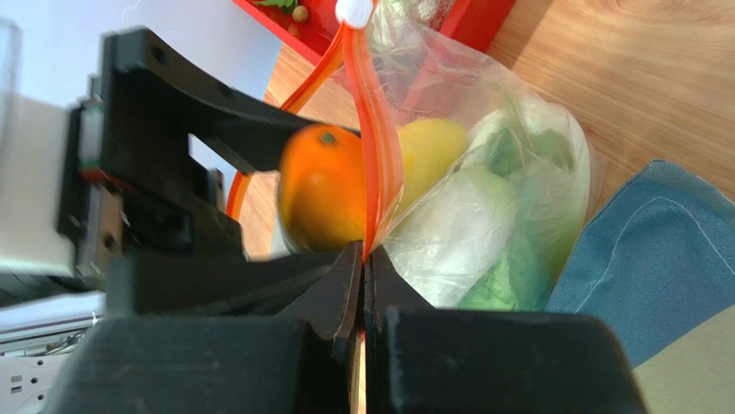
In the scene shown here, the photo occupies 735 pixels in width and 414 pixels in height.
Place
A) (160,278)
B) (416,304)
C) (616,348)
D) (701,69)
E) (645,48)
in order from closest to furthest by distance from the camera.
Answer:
(616,348)
(416,304)
(160,278)
(701,69)
(645,48)

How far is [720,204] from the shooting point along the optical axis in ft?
0.571

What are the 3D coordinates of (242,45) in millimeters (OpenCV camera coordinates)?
(-199, -265, 608)

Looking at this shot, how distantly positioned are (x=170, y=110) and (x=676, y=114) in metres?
0.310

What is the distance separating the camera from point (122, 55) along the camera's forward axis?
0.135 meters

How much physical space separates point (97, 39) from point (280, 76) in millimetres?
253

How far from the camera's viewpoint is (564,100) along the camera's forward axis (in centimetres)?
29.9

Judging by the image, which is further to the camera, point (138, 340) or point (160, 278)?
point (160, 278)

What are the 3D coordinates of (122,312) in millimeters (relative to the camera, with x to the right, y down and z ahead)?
(-67, 30, 101)

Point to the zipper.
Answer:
(375, 146)

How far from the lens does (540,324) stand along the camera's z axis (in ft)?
0.109

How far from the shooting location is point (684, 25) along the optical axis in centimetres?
24.7

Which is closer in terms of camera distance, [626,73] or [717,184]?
[717,184]

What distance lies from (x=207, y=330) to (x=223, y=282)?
0.104 m

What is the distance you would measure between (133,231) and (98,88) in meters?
0.053

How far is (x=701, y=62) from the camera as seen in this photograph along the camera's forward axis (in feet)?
0.790

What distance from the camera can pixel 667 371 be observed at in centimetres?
16.7

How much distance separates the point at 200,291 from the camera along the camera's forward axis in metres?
0.122
